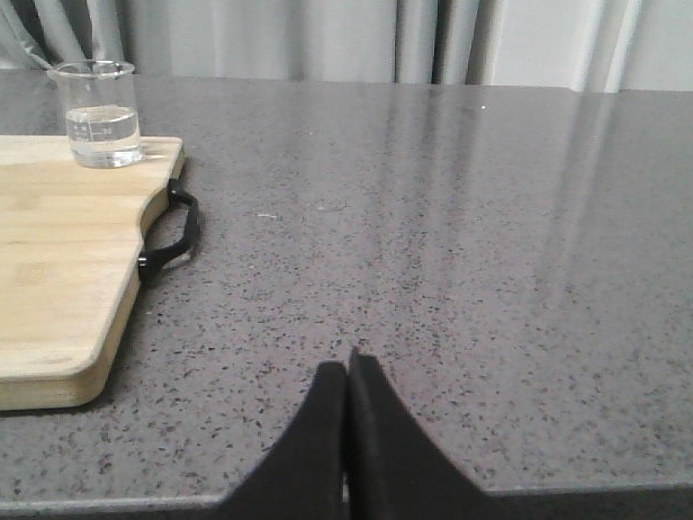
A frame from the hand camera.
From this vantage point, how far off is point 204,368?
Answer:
9.0 inches
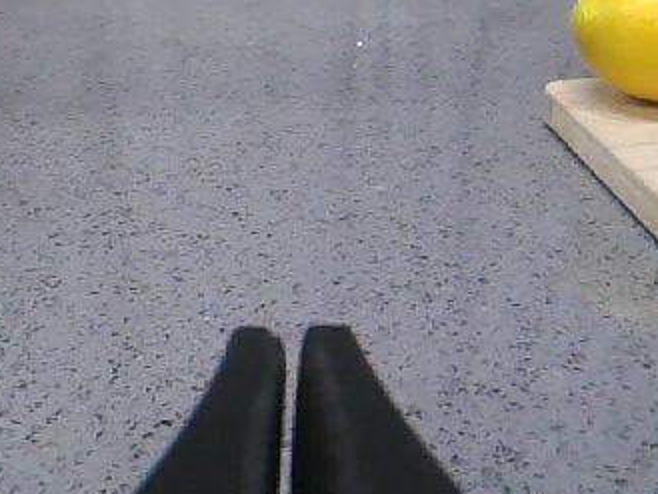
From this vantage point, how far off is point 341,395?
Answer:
3.8 inches
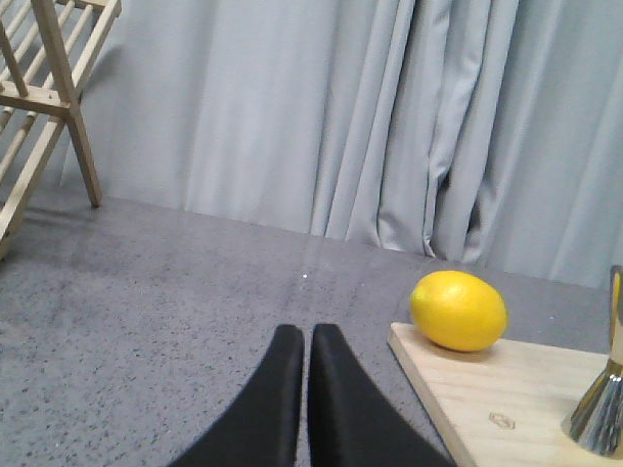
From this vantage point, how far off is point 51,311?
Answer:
15.5 inches
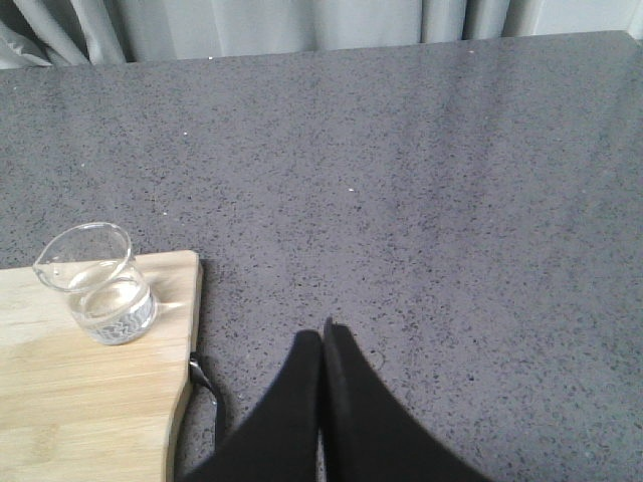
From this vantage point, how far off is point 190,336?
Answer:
11.8 inches
